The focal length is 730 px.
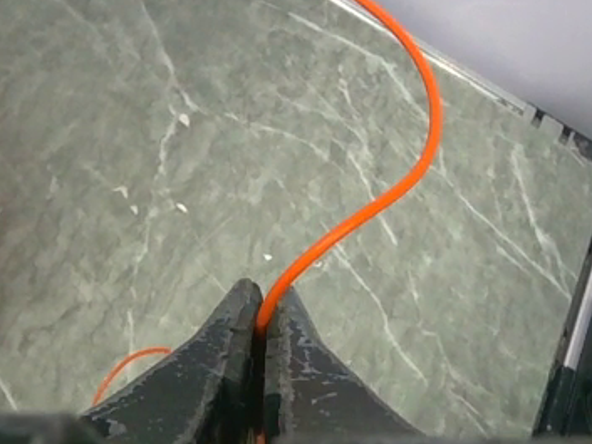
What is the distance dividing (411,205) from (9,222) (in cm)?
28.6

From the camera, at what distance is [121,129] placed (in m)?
0.511

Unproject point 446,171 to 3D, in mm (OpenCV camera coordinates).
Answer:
(121, -40, 580)

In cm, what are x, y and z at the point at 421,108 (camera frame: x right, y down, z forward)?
(10.6, -9.6, 60.7)

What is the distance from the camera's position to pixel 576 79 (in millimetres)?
658

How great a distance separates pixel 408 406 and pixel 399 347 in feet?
0.130

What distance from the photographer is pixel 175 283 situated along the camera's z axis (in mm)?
464

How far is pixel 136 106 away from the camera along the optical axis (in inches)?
20.67

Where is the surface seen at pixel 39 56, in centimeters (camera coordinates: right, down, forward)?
(-18.6, -12.1, 52.3)

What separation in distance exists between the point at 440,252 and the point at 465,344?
72 mm

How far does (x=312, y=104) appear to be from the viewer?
575mm

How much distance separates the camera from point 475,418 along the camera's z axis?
0.477 meters

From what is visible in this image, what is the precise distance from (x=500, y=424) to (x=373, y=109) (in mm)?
262

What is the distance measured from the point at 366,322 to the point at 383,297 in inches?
0.96

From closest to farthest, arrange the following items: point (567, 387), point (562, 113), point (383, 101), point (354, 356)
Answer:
1. point (354, 356)
2. point (567, 387)
3. point (383, 101)
4. point (562, 113)

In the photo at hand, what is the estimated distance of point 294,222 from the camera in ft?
1.686

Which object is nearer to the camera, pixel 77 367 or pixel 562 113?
pixel 77 367

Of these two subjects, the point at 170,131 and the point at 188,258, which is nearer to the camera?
the point at 188,258

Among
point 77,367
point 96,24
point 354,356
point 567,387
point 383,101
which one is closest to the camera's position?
point 77,367

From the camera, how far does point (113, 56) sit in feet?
1.780

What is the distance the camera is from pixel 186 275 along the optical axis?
0.469 m

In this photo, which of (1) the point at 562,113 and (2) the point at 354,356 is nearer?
(2) the point at 354,356

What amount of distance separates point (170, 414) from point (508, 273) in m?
0.496
